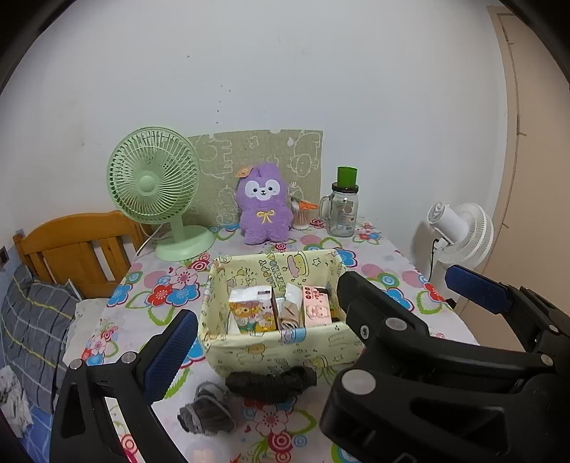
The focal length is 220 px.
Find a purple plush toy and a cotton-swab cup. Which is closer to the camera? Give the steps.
Purple plush toy: pixel (263, 203), depth ≈ 54.7 cm
Cotton-swab cup: pixel (302, 214), depth ≈ 61.6 cm
Comparison: 54.7 < 61.6
Closer to the camera: purple plush toy
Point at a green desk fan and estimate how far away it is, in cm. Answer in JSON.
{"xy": [157, 189], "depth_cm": 37.2}
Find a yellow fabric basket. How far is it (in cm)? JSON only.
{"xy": [285, 351], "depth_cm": 22.8}
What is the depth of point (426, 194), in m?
0.745
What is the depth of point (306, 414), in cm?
21.1
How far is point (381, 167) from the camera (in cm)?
66.6
